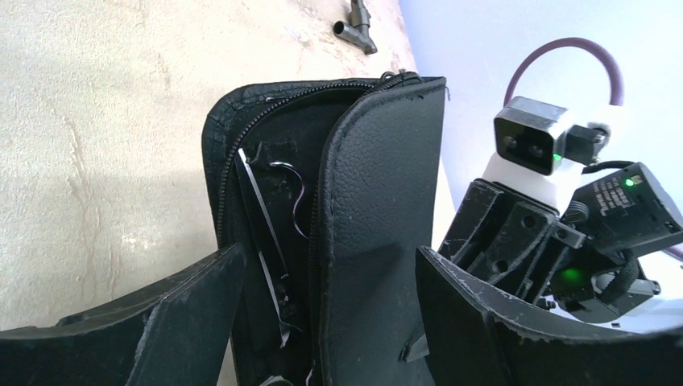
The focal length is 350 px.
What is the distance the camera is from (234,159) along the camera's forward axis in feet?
0.42

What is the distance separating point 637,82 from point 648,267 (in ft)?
1.61

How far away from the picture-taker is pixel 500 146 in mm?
238

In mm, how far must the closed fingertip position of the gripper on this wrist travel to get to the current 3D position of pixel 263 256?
27

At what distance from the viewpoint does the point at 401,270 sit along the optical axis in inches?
6.45

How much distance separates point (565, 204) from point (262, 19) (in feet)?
1.03

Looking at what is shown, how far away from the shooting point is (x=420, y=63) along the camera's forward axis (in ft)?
2.75

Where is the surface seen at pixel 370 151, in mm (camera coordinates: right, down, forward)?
(9, -16, 128)

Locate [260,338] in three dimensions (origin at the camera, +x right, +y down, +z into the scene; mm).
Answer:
(-38, 62, 150)

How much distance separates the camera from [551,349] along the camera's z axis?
0.168 ft

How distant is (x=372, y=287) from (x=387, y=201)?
3.8cm

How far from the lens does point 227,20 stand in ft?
0.98

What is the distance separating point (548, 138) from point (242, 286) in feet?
0.62

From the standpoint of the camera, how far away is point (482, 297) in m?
0.09

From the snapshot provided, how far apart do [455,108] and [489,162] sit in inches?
23.23

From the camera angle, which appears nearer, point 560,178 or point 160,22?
point 560,178

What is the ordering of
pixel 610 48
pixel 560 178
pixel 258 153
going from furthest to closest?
1. pixel 610 48
2. pixel 560 178
3. pixel 258 153

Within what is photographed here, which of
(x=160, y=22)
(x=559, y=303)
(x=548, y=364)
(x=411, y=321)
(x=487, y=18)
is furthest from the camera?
(x=487, y=18)

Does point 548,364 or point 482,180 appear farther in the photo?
point 482,180

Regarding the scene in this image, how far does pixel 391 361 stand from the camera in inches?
7.13

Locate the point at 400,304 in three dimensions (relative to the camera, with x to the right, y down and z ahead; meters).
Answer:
(0.027, 0.054, 0.172)

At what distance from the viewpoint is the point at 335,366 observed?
0.473 ft

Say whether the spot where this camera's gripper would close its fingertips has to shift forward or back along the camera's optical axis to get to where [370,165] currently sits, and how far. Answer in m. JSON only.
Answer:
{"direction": "back", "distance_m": 0.019}

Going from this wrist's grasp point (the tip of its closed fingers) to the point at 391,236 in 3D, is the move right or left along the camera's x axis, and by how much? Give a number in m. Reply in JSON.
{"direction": "right", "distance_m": 0.027}

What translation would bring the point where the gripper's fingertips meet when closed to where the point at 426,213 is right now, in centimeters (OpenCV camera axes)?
(4.6, -1.6, 1.9)

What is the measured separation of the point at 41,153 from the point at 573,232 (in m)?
0.29

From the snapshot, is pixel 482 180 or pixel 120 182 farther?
pixel 482 180
